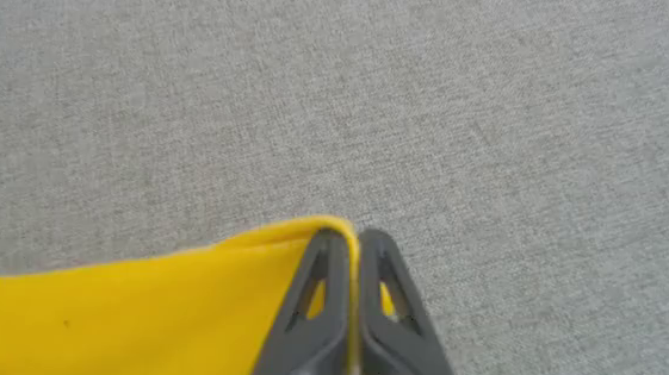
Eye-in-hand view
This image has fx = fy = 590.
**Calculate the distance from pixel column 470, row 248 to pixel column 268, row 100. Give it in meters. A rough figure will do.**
0.08

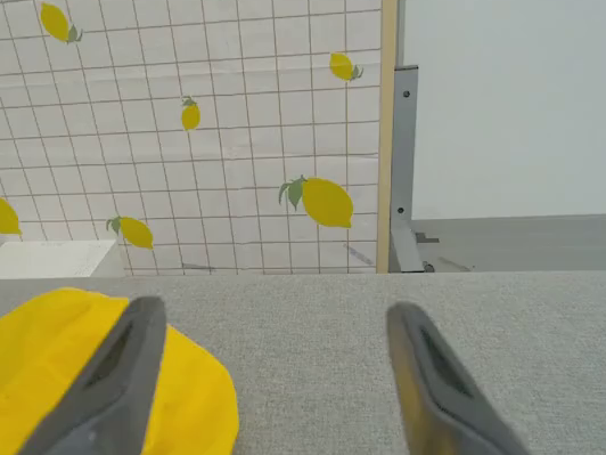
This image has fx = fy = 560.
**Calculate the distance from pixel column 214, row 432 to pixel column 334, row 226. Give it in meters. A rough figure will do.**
0.70

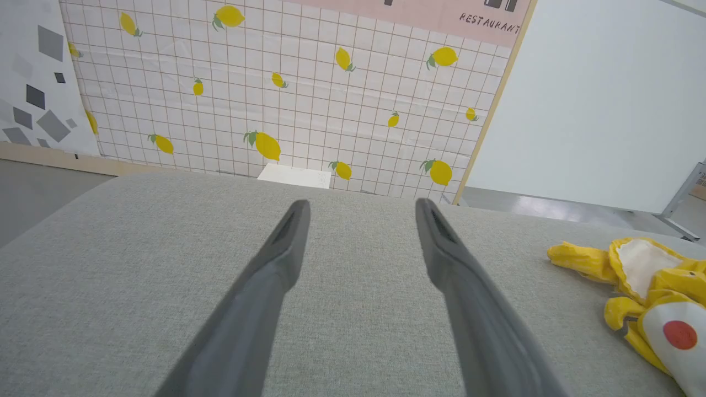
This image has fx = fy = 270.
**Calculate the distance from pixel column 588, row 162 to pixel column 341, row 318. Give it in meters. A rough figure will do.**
1.35

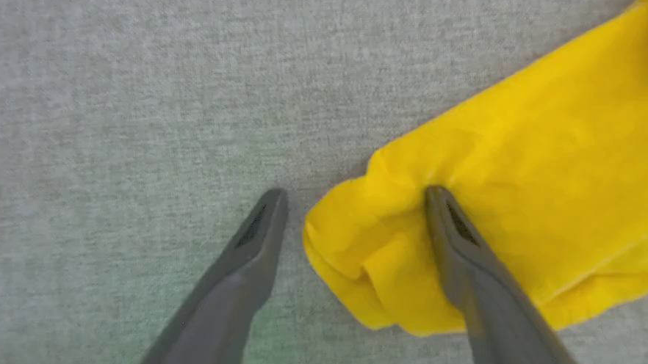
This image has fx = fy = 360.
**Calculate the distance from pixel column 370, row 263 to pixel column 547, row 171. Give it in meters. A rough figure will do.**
0.06

